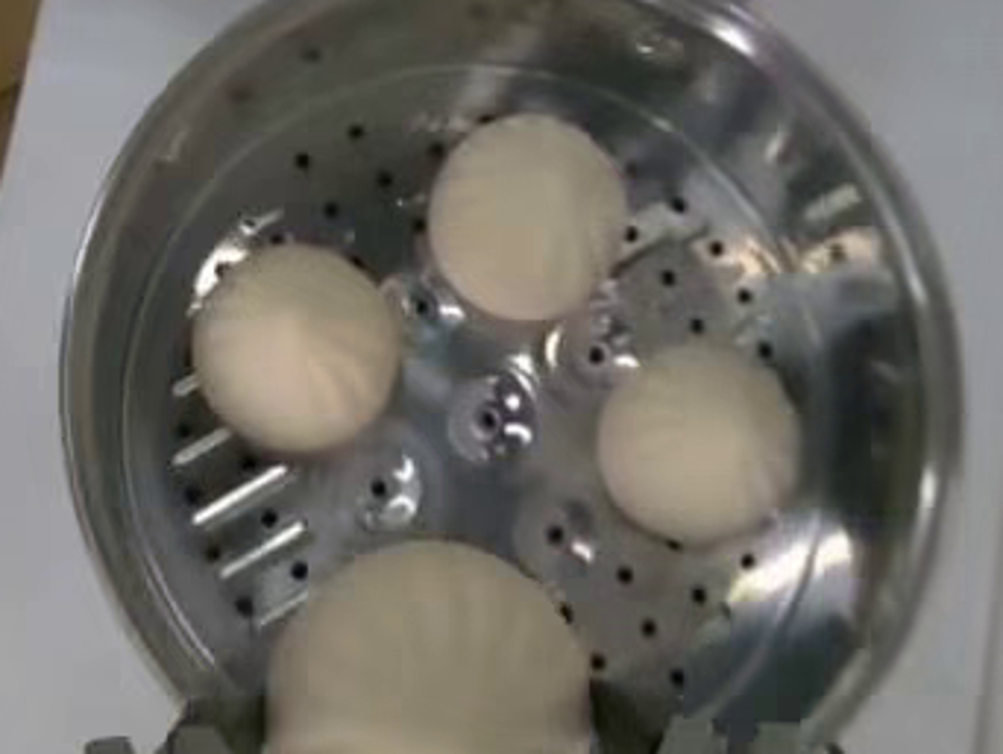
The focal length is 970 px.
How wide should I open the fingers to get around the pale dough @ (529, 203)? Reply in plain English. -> To grasp the pale dough @ (529, 203), the gripper must open about 7.3 cm.
